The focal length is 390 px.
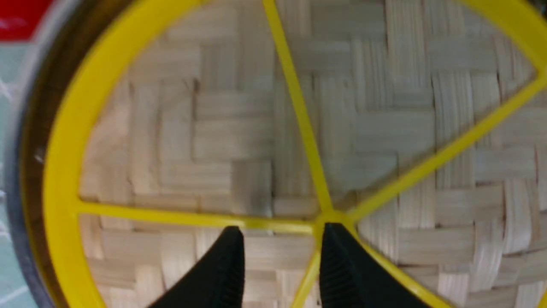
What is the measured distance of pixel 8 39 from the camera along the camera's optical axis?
0.649 ft

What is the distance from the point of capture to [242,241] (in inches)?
4.23

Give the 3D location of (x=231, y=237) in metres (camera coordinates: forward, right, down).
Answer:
(0.105, -0.012, 0.021)

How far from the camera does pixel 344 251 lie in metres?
0.10

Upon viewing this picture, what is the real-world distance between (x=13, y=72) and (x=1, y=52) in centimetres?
1.5

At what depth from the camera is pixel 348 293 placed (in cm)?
8.6

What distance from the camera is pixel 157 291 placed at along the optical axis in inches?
5.70

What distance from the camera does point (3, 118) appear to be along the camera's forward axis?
23.9cm

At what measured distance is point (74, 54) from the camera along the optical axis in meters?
0.17

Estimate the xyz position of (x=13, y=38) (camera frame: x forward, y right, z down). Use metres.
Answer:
(0.198, -0.134, -0.062)

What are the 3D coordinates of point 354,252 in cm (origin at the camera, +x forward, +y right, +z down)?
(9.6, 2.0, 2.3)

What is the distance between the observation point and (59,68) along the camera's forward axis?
0.17 metres

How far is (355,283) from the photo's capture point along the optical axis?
8.3cm

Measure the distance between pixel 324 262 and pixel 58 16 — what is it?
0.506 feet
